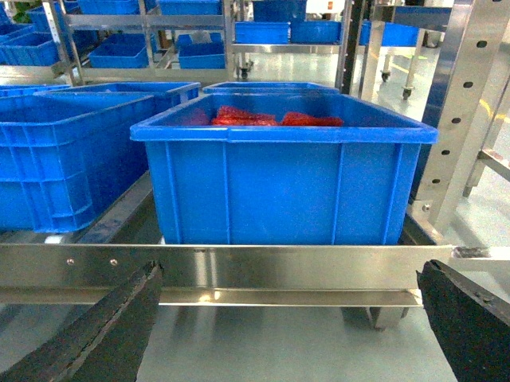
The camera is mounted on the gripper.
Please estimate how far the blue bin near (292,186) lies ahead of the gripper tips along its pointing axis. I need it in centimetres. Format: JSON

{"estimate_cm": 26.5}

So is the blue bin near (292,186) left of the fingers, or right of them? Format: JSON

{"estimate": "right"}

